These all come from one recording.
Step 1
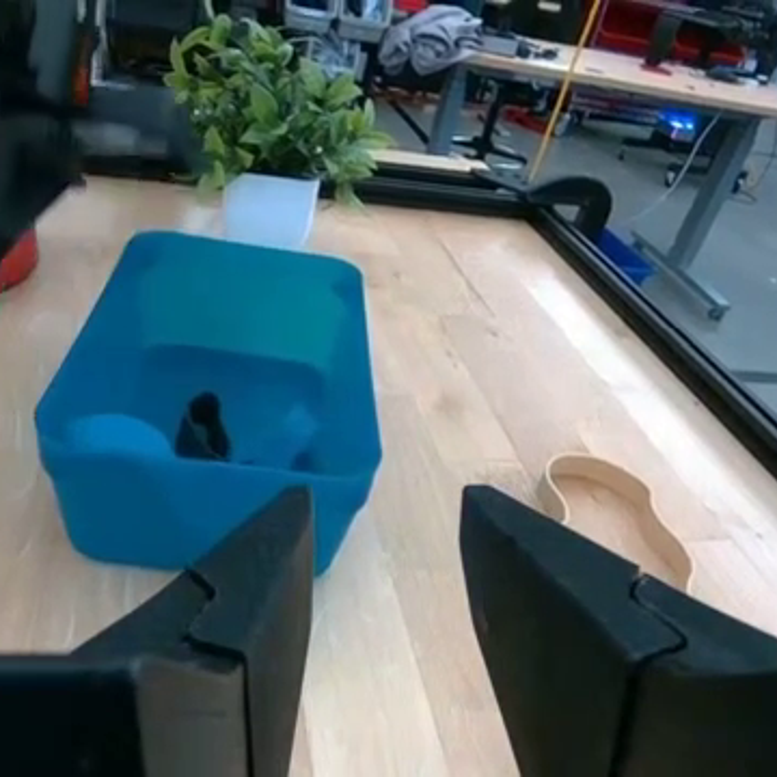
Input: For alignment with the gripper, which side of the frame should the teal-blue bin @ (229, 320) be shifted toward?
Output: right
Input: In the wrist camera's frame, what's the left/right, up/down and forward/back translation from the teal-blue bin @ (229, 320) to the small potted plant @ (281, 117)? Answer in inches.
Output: right 1.1; up 5.3; forward 1.5
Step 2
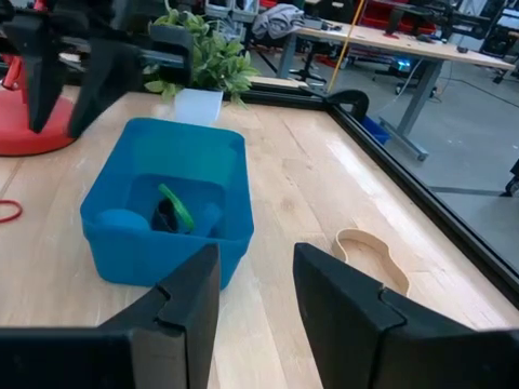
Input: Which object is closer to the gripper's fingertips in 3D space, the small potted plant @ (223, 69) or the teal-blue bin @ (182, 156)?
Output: teal-blue bin
